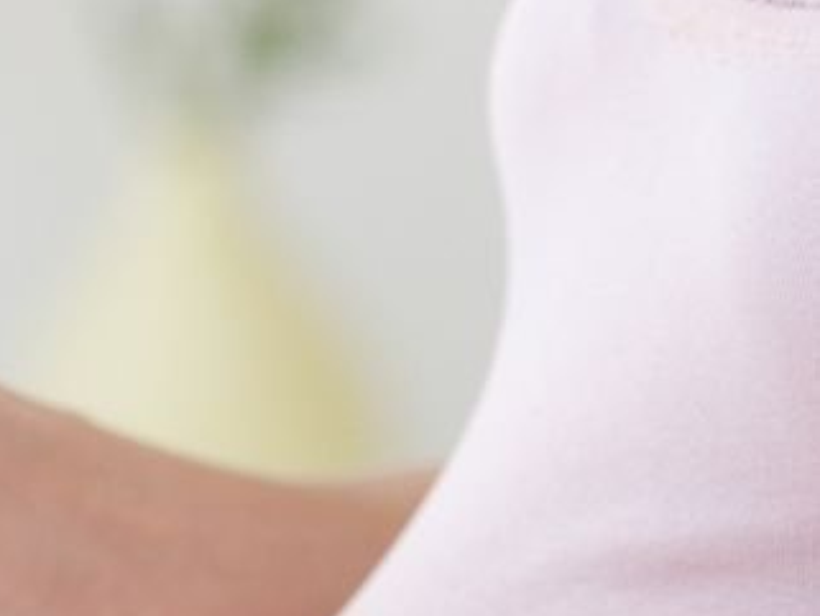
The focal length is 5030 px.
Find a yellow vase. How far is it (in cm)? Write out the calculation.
Pixel: (205, 323)
Edge pixels: (118, 187), (302, 479)
Size in pixels = sqrt((302 - 118)^2 + (479 - 187)^2) = 345 px
Actual size: about 14.0 cm
Distance from the camera = focal length * actual size / size in pixels = 5030 * 14.0 / 345 = 204.1 cm
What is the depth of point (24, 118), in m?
2.217
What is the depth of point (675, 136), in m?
1.338
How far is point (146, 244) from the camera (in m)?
2.063
